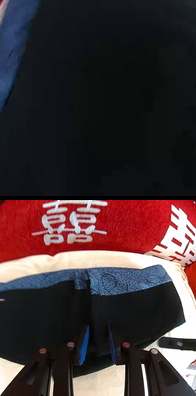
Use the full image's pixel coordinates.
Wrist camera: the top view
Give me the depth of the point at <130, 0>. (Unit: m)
0.125 m.
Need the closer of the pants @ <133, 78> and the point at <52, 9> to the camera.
The pants @ <133, 78>.
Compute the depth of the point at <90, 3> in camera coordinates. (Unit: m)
0.138 m.
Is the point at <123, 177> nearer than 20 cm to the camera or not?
Yes.
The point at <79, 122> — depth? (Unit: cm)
14.0 cm.
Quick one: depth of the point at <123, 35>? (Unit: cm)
12.5 cm.
